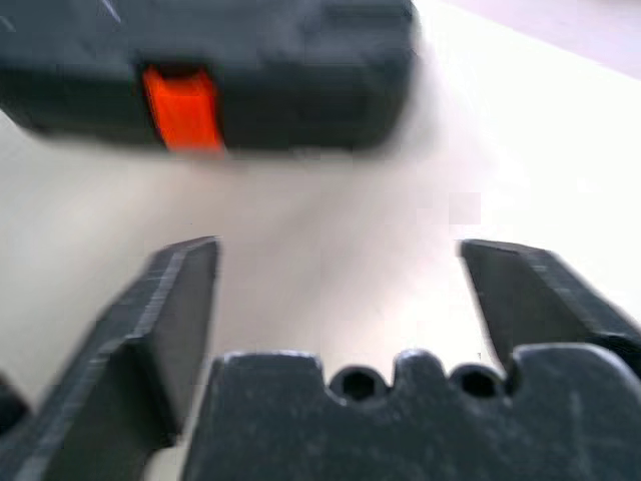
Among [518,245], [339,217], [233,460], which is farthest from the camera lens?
[339,217]

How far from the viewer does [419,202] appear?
0.655 ft

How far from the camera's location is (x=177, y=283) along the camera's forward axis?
72 millimetres

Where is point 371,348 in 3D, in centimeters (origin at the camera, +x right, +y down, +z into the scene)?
(2.3, 4.5, 16.3)

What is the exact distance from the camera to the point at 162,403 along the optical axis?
0.066 meters

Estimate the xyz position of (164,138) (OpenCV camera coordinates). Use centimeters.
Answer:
(-7.9, -5.3, 20.7)

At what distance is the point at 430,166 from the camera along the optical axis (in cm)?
20.9

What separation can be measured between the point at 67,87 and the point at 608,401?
0.233 m

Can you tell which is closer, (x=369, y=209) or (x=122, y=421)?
(x=122, y=421)

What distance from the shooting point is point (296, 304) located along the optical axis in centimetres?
17.2

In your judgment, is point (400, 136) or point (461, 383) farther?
point (400, 136)

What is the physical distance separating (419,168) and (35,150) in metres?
0.215

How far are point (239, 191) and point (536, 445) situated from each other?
17.7cm

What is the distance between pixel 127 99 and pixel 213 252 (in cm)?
13.5

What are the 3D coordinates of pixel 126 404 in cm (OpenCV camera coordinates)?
(-3.0, 2.6, 6.2)

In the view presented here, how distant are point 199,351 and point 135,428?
0.020m

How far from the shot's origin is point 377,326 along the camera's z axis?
6.60 inches

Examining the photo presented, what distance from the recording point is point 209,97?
19.1 centimetres

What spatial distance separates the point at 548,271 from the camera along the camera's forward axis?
0.073 meters

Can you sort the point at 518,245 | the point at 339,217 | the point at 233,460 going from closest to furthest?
the point at 233,460 → the point at 518,245 → the point at 339,217

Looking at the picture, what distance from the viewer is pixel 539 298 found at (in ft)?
0.238

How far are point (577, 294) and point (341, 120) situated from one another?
0.520 feet

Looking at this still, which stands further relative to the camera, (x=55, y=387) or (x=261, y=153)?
(x=261, y=153)
